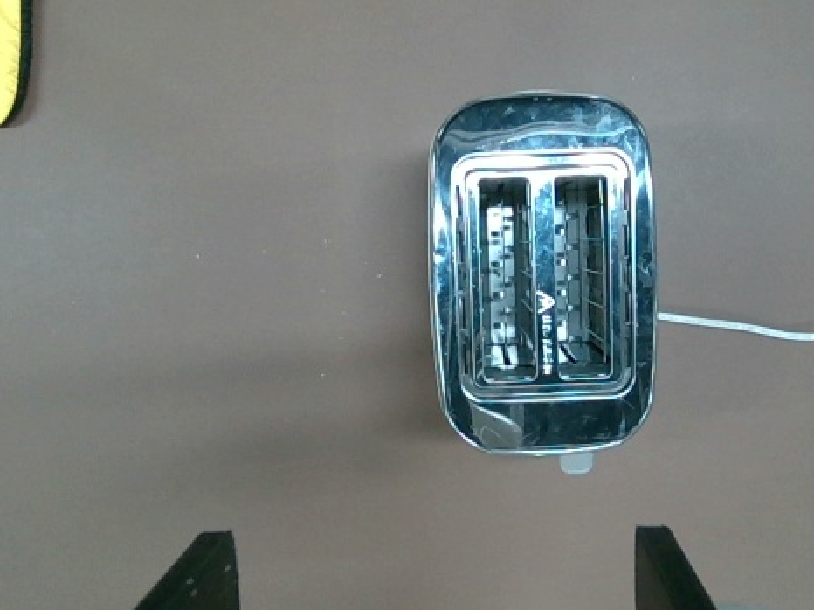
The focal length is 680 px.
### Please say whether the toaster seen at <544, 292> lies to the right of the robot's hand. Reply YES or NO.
YES

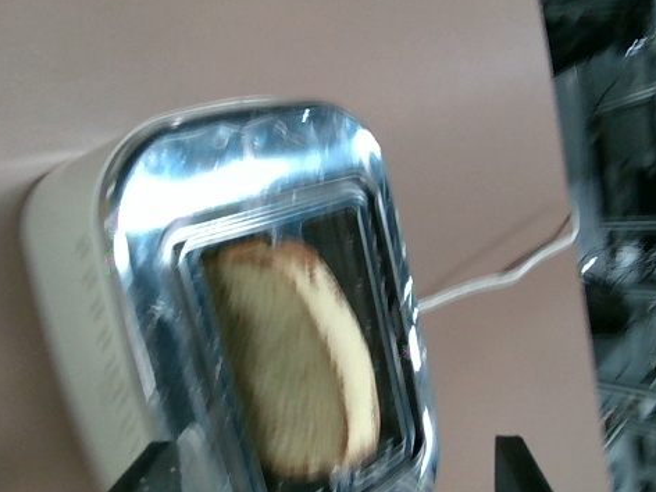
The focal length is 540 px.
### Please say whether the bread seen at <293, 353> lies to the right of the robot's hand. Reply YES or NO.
NO

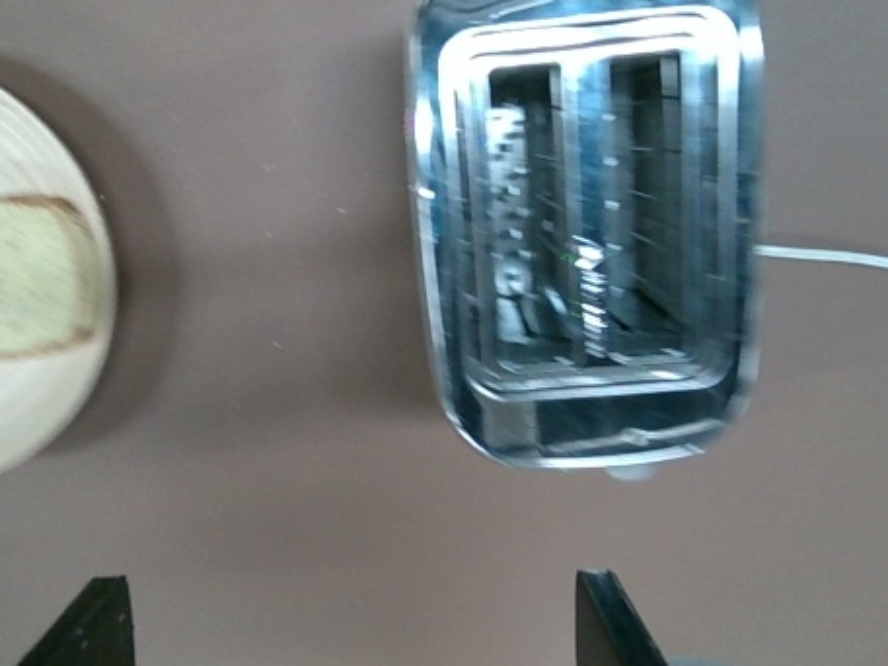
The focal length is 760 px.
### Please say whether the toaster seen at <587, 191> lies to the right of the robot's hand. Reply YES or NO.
YES

